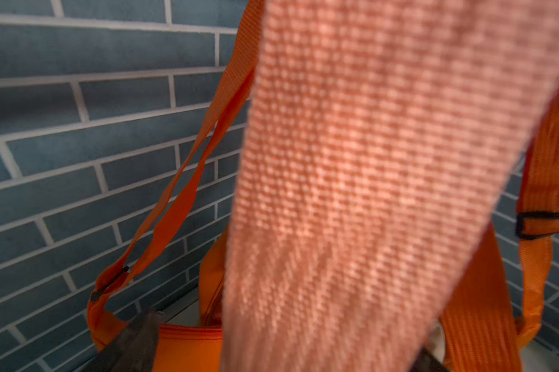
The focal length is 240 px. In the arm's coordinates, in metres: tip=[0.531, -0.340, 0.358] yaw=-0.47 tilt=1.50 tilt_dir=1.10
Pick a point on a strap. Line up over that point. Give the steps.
Strap: pixel (543, 218)
Where the gripper would land: (261, 309)
Offset right in the image ~ 0.207 m
Offset up in the image ~ 0.079 m
Image right, in the arm's axes = (cos(yaw), sin(yaw)) = (cos(-0.47), sin(-0.47)) = (0.892, -0.453)
Image up, in the arm's axes = (-sin(yaw), cos(yaw)) = (0.453, 0.892)
Move = offset right * image right + offset up * image up = 0.207 * (0.892, -0.453) + 0.079 * (0.453, 0.892) = (0.220, -0.023) m
Goal = tip + move = (0.531, -0.340) + (0.220, -0.023) = (0.751, -0.363) m
Distance to move = sqrt(0.220**2 + (-0.023)**2) = 0.221 m
Lined up to begin with (within 0.02 m)? 0.221 >= 0.02, so no
